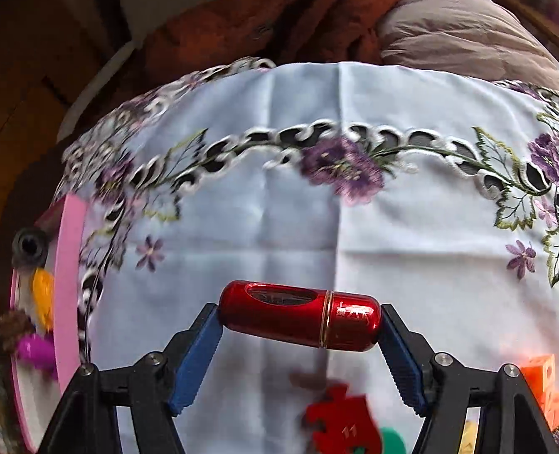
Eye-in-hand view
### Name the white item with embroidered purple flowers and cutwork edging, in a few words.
an embroidered tablecloth

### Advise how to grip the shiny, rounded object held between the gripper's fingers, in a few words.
gently, by both ends, without squeezing hard

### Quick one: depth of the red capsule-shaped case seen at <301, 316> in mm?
In camera coordinates, the red capsule-shaped case seen at <301, 316> has a depth of 99 millimeters.

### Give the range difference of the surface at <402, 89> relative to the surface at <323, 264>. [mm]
The distance from the camera to the surface at <402, 89> minus the distance to the surface at <323, 264> comes out to 43 millimeters.

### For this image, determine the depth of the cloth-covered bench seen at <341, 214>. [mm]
Relative to the camera, the cloth-covered bench seen at <341, 214> sits at a depth of 156 millimeters.

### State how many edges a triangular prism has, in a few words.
nine edges

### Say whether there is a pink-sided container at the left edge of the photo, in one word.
Yes

